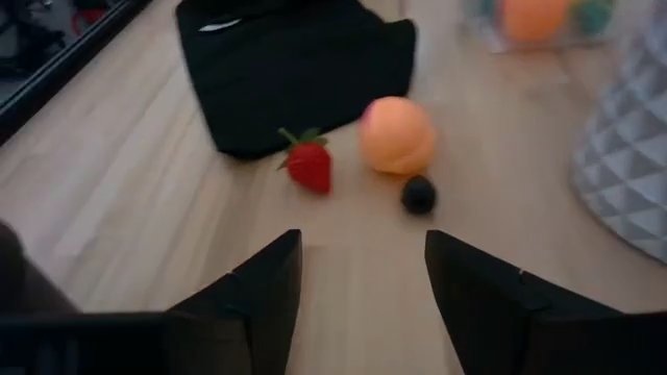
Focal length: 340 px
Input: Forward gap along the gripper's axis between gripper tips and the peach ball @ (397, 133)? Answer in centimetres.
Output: 11.1 centimetres ahead.
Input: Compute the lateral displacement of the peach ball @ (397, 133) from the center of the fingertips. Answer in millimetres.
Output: 28 millimetres to the right.
